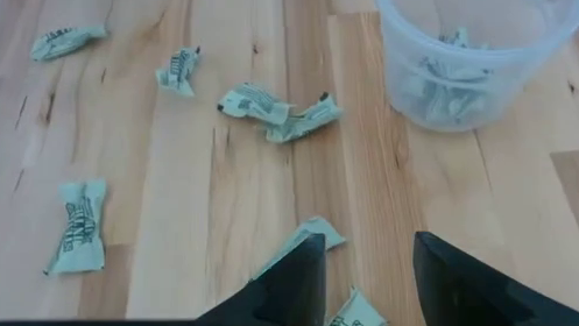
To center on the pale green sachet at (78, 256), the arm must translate left.
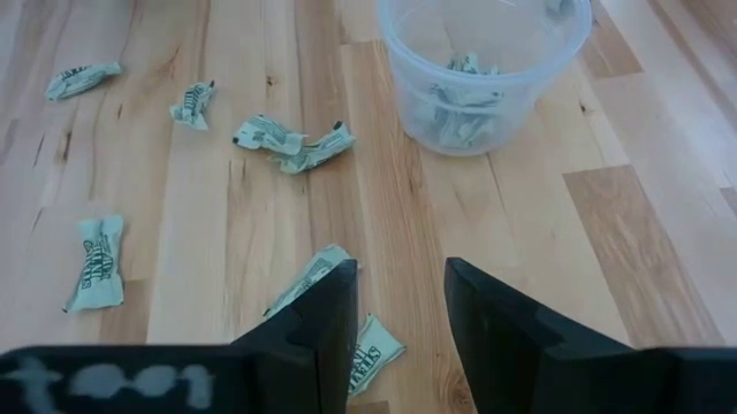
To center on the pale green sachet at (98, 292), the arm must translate left.
